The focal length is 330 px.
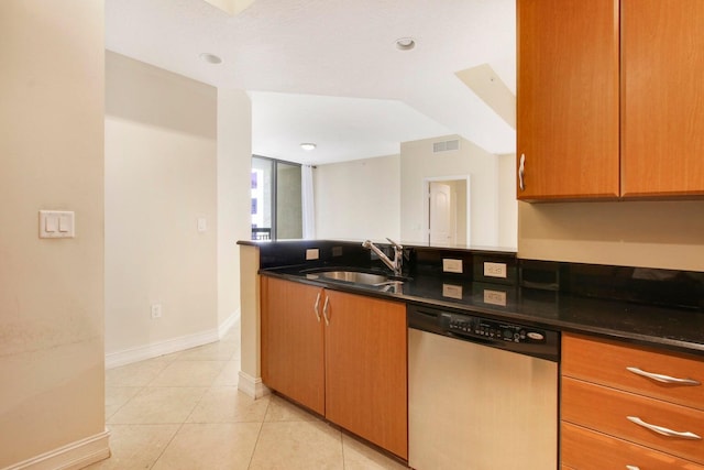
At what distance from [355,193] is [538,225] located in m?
5.90

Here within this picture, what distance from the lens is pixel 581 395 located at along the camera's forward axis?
1.04m

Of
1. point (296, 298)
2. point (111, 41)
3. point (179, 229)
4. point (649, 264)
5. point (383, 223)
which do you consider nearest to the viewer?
point (649, 264)

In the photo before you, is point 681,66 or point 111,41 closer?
point 681,66

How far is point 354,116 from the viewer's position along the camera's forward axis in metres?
4.45

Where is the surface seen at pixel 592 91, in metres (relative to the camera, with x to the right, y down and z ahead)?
(0.87, -0.52, 1.20)

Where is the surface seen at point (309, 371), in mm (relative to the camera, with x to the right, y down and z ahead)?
(-243, 781, 1887)

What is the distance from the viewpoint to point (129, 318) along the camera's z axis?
2.72 m

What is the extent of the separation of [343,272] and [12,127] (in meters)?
1.81

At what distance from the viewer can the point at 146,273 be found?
111 inches

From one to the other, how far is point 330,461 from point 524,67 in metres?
1.99

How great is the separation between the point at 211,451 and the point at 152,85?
2775mm

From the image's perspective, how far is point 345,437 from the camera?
5.87 ft

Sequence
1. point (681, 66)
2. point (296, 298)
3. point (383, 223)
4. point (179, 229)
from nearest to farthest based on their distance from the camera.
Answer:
point (681, 66)
point (296, 298)
point (179, 229)
point (383, 223)

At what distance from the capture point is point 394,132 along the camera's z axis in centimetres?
532

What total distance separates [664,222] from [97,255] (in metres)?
2.56

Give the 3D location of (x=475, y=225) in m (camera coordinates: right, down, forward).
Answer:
(2.05, -0.16, 5.46)

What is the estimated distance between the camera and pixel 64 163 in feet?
4.99

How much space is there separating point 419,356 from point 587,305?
0.69 meters

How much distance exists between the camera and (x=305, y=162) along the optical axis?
7.69 m

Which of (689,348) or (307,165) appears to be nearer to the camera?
(689,348)

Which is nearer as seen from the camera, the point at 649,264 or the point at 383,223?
the point at 649,264

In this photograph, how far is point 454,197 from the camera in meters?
6.75
